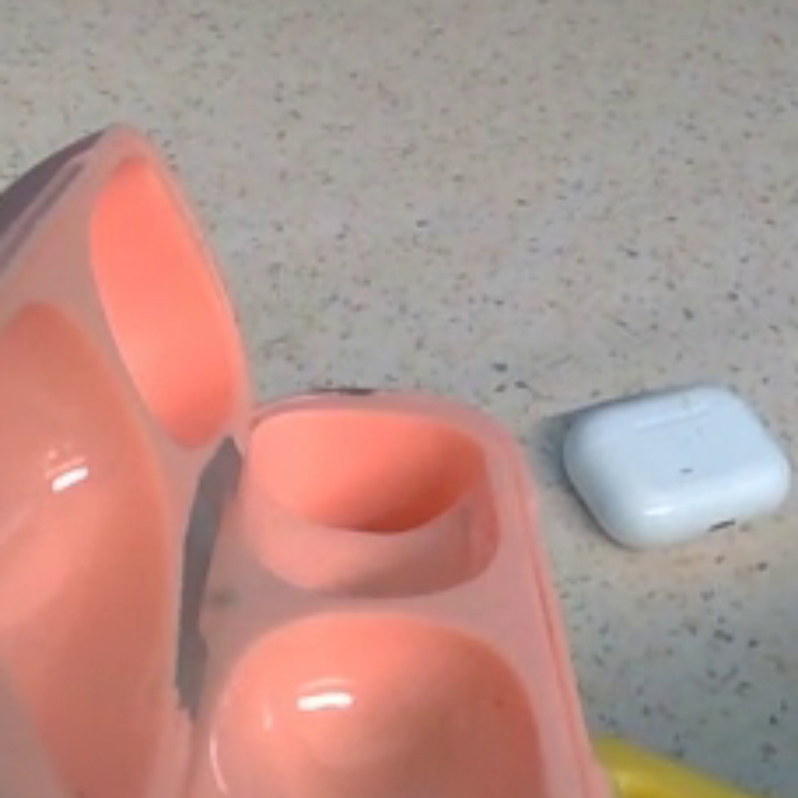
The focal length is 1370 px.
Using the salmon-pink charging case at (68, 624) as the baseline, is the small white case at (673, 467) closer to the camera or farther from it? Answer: farther
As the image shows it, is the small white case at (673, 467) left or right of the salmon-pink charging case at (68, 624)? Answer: right
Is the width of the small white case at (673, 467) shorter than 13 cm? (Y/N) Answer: Y
